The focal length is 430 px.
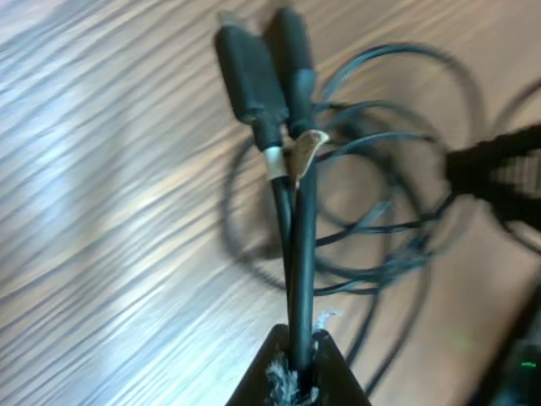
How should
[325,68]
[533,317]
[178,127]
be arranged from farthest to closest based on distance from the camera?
[533,317] → [325,68] → [178,127]

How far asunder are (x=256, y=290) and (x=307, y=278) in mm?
213

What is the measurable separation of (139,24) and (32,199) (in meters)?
0.113

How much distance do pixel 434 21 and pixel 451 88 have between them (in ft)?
0.213

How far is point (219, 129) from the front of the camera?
0.276 metres

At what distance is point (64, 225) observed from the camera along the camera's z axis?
23.2cm

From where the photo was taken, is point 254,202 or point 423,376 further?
point 423,376

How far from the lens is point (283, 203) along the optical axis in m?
0.090

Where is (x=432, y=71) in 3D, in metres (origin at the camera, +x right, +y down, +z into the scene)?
(0.153, -0.124, 0.386)

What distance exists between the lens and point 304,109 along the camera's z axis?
90mm

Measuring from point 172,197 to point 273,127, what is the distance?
0.182m

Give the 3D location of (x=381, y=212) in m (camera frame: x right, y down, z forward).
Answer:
(0.095, 0.008, 0.355)

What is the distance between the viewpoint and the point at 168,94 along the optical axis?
0.258 m

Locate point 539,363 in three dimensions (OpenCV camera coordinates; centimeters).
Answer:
(26.5, 15.9, 39.8)

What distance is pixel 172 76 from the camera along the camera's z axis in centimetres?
26.0

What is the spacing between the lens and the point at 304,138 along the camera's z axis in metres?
0.090

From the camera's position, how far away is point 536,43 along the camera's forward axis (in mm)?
488

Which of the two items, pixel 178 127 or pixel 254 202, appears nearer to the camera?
pixel 178 127

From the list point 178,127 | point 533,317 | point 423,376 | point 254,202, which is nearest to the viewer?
point 178,127

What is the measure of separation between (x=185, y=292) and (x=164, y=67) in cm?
13.6

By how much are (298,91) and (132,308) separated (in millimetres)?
200

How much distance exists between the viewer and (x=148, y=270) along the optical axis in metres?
0.255

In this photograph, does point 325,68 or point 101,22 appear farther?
point 325,68
